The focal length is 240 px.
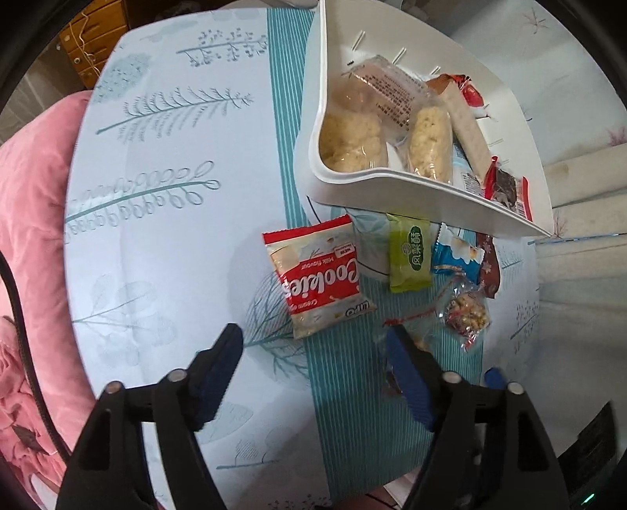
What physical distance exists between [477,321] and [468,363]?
0.258ft

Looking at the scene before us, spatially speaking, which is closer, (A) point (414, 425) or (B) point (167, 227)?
(B) point (167, 227)

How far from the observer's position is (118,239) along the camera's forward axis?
0.146 meters

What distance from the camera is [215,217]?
0.170 m

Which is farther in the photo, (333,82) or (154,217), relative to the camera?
(333,82)

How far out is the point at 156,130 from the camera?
15.5cm

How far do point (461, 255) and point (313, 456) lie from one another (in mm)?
243

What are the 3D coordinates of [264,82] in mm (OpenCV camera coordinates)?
(-47, -181, 184)

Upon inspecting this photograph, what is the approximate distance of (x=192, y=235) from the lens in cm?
16.4

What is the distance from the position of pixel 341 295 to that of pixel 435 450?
0.132 metres

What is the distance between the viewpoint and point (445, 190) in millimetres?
123

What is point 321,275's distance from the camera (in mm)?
173

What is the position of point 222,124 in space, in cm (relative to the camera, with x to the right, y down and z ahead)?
(-7.7, -12.2, 17.3)

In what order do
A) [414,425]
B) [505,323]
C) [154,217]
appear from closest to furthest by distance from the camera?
1. [154,217]
2. [414,425]
3. [505,323]

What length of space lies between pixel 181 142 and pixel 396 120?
18.7 cm

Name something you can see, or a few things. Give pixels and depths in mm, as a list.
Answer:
- dark red bar (488, 267): 233 mm
- long cracker pack (468, 135): 186 mm
- white bin (392, 192): 142 mm
- blue-and-white wrapper (457, 255): 206 mm
- tablecloth (165, 243): 158 mm

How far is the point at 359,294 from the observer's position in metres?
0.171

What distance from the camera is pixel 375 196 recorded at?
15.5cm
